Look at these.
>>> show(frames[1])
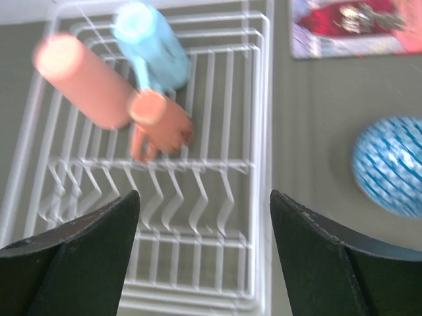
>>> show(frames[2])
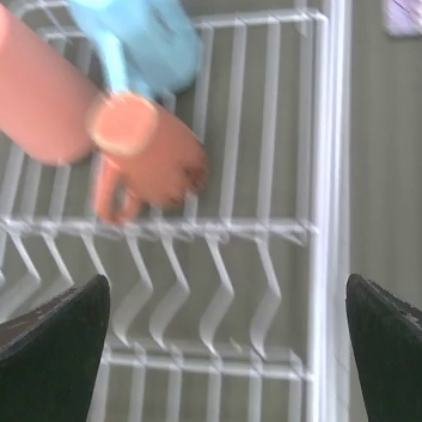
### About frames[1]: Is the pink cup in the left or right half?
left

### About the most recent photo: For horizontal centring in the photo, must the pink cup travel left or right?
right

